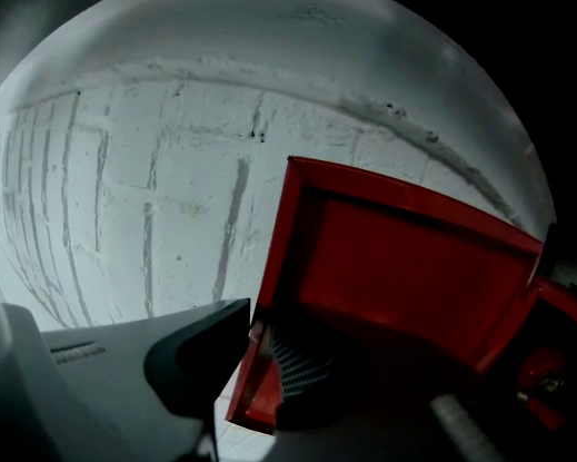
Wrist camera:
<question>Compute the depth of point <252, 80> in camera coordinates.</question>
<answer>Measured from the camera, point <252, 80> is 3.0 in away.</answer>
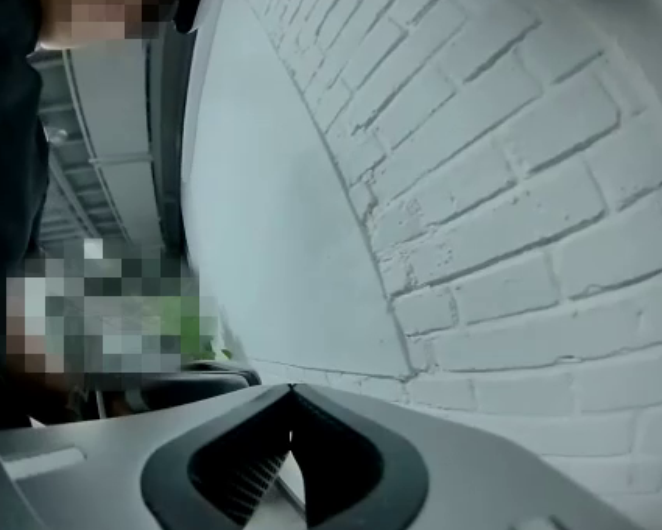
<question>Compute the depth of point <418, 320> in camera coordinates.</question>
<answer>Measured from the camera, point <418, 320> is 12.8 in away.</answer>
